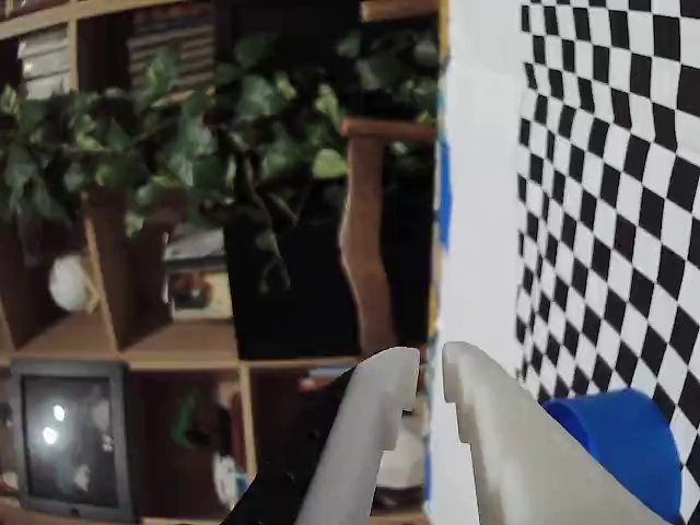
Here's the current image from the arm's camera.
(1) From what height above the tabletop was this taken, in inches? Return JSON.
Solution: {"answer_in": 6.0}
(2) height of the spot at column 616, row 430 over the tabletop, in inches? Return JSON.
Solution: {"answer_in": 1.1}
